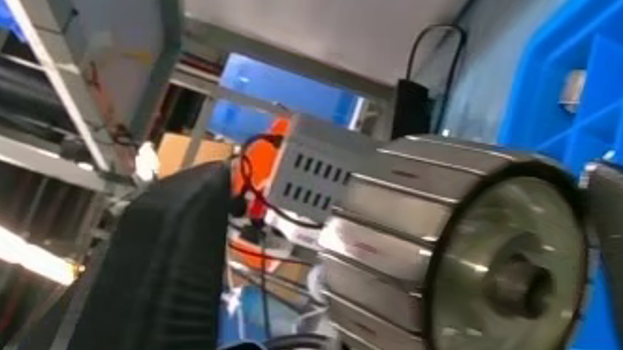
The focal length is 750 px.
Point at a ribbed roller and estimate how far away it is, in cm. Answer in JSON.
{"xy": [462, 264], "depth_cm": 9.8}
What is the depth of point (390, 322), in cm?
10.1
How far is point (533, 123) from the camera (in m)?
0.44
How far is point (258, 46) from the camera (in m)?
1.27
